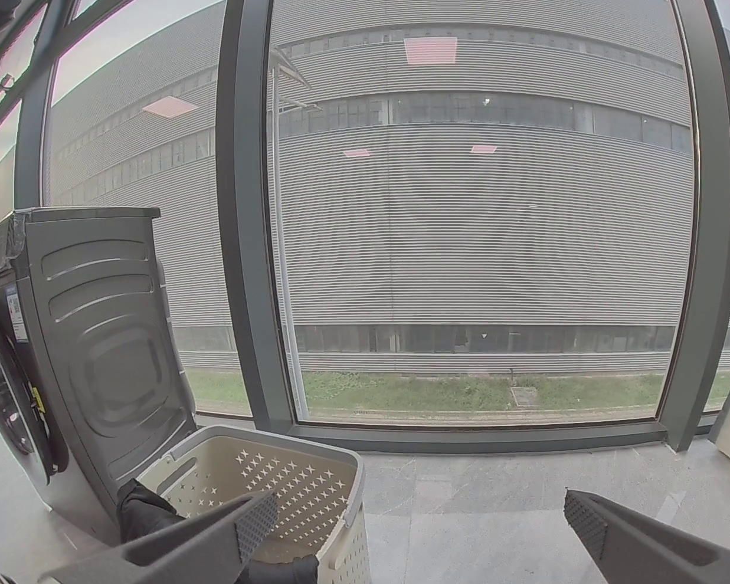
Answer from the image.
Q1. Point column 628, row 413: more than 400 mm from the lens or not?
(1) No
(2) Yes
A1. 2

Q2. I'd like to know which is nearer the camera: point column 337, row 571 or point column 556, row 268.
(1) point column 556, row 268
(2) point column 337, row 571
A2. 2

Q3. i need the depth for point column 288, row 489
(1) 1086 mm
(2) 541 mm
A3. 2

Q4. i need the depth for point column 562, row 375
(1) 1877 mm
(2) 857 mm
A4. 2

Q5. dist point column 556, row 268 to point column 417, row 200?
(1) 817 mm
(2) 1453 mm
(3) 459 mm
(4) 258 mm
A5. 3

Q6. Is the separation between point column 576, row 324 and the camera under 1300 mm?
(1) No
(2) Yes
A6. 2

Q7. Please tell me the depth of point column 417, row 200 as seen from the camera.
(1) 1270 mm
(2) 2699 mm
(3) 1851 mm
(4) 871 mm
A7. 4

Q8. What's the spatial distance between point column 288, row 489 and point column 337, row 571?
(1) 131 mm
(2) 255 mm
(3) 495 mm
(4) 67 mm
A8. 2

